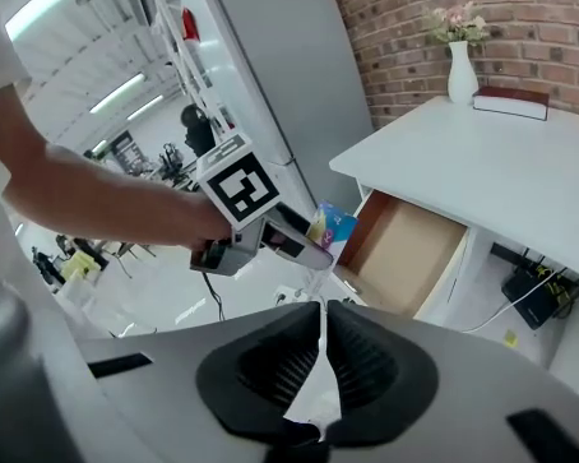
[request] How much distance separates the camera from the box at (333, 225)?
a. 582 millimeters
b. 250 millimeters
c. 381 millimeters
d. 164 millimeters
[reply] b
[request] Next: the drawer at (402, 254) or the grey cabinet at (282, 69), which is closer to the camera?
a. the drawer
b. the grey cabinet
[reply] a
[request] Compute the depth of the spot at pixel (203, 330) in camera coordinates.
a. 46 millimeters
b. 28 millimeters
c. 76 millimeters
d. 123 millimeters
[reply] c
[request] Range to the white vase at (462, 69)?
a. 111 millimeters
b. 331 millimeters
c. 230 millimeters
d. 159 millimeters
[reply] b
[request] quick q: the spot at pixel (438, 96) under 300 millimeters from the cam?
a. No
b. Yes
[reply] a
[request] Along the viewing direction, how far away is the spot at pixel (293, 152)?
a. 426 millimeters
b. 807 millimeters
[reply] b
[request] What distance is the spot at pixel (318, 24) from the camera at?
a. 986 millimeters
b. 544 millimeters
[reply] b
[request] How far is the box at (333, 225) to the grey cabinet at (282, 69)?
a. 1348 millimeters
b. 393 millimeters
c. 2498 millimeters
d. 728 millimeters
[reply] d
